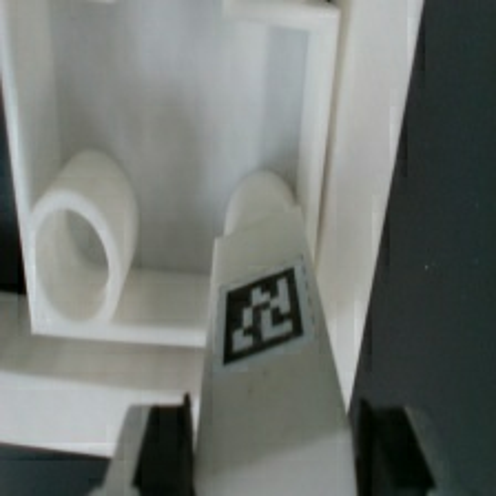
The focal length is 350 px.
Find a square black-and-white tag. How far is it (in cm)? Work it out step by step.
Location: (266, 313)
Edges: (217, 331), (308, 297)
Size in pixels = √((308 − 217)² + (331 − 297)²) = 97 px
Real size ≈ 2.6 cm
Depth = focal length × real size ÷ size in pixels = 350 × 2.6 ÷ 97 = 9.4 cm
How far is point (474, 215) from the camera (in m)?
0.157
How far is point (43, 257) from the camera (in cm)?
12.5
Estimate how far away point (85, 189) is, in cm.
12.2
